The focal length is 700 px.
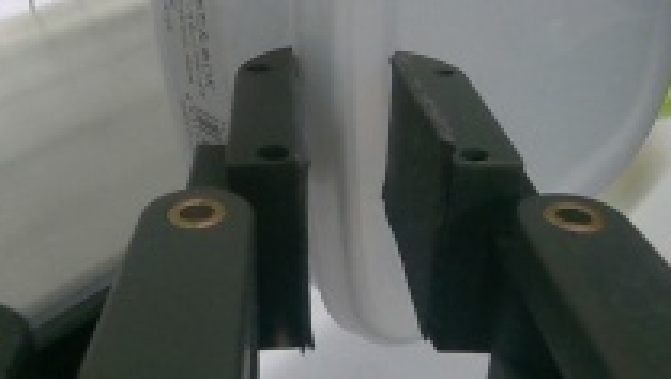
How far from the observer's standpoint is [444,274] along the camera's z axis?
0.286 feet

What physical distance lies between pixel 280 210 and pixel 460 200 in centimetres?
2.1

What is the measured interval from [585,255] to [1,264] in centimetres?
25.8

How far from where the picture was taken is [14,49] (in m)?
0.339

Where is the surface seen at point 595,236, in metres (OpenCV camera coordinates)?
(0.027, 0.005, 0.075)

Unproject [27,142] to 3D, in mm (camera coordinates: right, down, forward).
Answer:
(-140, -21, 309)

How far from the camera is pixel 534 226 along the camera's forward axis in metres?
0.075

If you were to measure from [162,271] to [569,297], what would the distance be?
0.038 m

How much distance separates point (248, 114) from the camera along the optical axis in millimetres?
95

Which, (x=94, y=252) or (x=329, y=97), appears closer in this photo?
(x=329, y=97)

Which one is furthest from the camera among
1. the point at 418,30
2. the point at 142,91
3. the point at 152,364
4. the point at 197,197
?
the point at 142,91

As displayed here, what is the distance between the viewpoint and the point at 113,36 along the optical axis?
0.361 meters

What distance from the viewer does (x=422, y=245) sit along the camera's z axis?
0.092 meters

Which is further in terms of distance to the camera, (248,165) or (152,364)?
(248,165)

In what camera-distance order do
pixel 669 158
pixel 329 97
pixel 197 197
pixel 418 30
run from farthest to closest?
pixel 669 158
pixel 418 30
pixel 329 97
pixel 197 197

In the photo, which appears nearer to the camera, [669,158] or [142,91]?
[142,91]

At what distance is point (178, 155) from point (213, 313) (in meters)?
0.274

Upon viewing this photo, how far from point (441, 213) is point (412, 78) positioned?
0.028 m

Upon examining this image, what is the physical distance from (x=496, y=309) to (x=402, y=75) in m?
0.038

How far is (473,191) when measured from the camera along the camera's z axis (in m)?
0.082

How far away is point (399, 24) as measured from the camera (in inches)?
4.98

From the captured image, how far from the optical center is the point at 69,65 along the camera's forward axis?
0.341 metres

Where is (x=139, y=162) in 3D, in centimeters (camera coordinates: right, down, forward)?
(-9.1, -1.3, 31.8)
